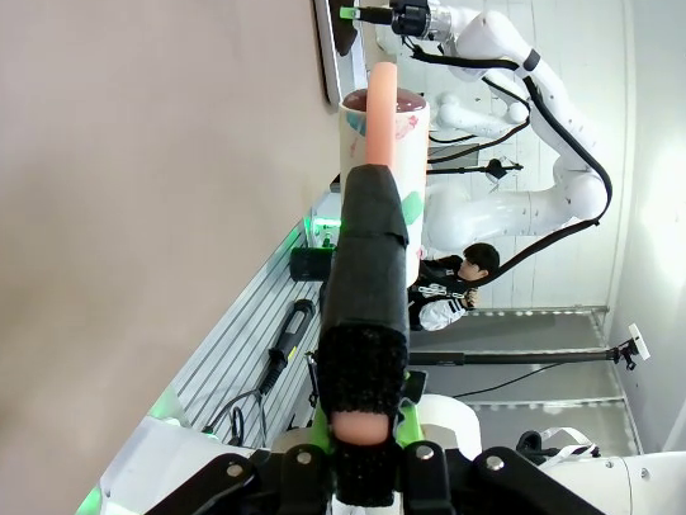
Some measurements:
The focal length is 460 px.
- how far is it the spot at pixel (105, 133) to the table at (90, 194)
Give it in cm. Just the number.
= 4.6
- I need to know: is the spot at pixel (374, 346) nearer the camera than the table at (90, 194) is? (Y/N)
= Y.
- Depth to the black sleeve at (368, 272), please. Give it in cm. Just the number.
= 10.3
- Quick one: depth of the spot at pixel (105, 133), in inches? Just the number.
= 11.1
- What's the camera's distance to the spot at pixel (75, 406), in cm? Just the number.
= 25.1
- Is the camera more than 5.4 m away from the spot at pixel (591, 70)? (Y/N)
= N.
